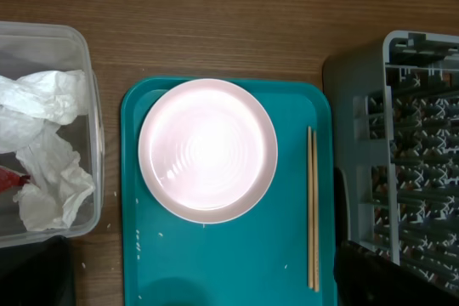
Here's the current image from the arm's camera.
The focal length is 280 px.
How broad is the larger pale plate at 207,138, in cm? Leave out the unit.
18.7

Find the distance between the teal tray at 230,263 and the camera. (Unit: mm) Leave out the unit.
383

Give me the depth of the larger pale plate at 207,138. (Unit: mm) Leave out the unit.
376

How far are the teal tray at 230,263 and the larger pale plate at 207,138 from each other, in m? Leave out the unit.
0.176

